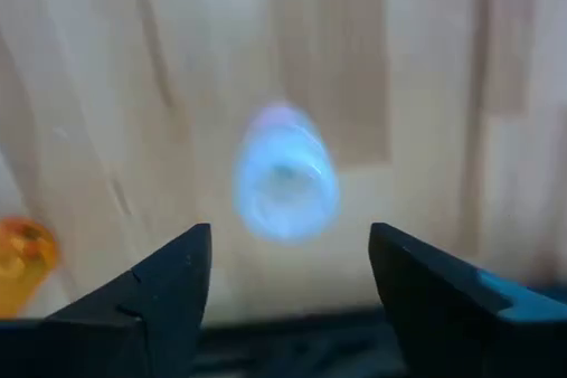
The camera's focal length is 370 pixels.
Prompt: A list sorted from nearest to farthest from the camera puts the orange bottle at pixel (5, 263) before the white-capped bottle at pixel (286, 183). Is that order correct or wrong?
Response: wrong

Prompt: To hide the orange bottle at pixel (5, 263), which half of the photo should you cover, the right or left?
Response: left

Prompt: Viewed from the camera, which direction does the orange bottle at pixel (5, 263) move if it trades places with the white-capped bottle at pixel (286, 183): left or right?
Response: right

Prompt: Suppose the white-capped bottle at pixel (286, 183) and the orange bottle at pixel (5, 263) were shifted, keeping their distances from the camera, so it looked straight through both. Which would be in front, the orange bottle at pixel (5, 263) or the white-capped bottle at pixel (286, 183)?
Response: the white-capped bottle

